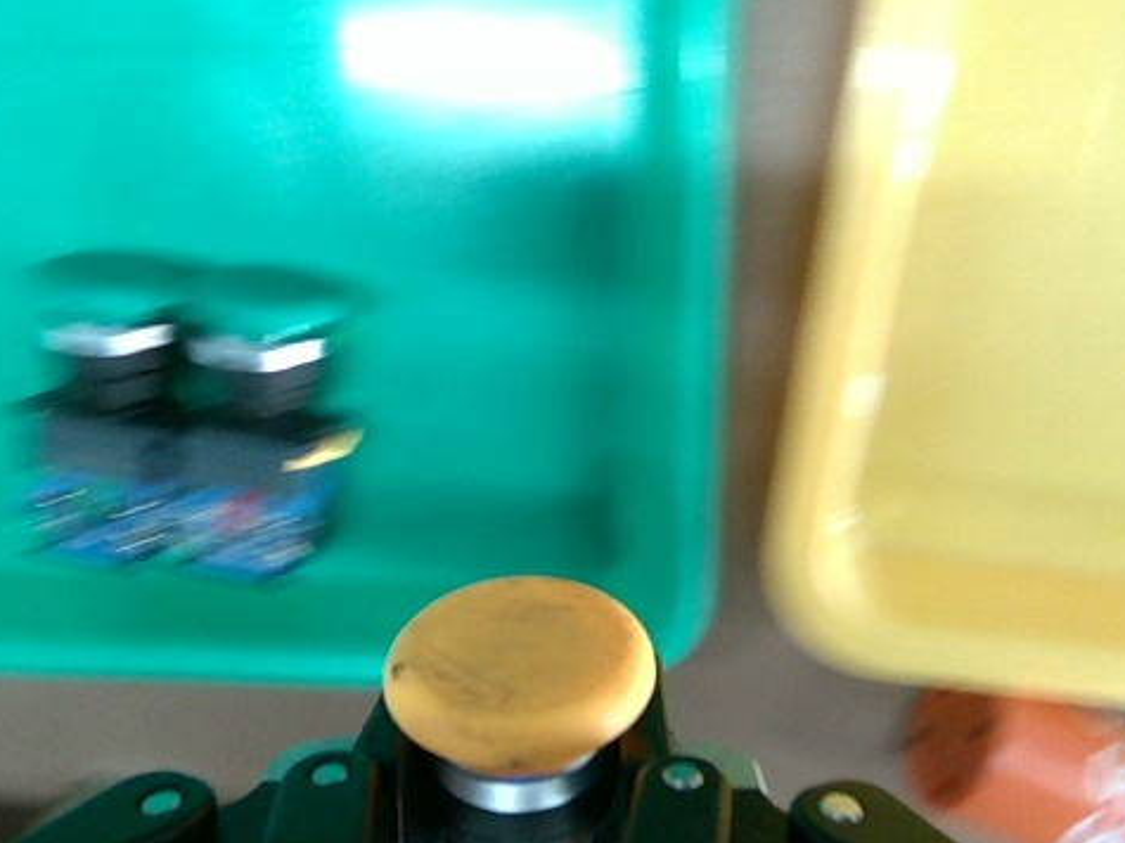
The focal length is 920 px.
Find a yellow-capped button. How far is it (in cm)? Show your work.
Position in the image: (519, 673)
Opposite edges: (384, 677), (654, 677)
Span in pixels = 654 - 384 = 270 px
Actual span ≈ 3.7 cm
Distance = focal length × actual span / span in pixels = 920 × 3.7 / 270 = 12.6 cm
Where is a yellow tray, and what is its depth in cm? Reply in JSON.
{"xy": [1071, 372], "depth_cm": 24.8}
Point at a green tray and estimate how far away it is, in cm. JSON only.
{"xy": [396, 53], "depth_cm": 23.2}
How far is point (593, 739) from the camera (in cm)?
11.5
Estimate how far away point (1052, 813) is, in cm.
24.1
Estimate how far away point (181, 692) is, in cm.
28.4
